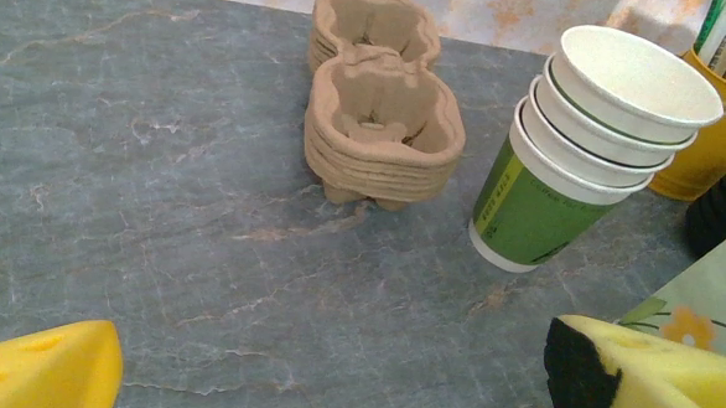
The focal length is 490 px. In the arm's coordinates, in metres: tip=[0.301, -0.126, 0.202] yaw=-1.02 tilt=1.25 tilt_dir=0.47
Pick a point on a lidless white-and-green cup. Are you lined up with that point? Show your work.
Lidless white-and-green cup: at (534, 205)
Where the gripper would land if lowered straight down: below the picture
Error right in the picture: about 0.157 m
Error up in the picture: about 0.154 m
Picture right, in the arm's axes = (cos(yaw), sin(yaw)) = (cos(-1.02), sin(-1.02)) = (0.523, -0.852)
Picture up, in the arm's axes = (-sin(yaw), cos(yaw)) = (0.852, 0.523)
Move = error right * picture right + error up * picture up = 0.157 * (0.523, -0.852) + 0.154 * (0.852, 0.523) = (0.213, -0.053) m
Goal = tip + move = (0.301, -0.126) + (0.213, -0.053) = (0.514, -0.179) m
Length of the move = sqrt(0.213^2 + (-0.053)^2) = 0.219 m
Lined up (within 0.02 m)? 0.219 >= 0.02, so no
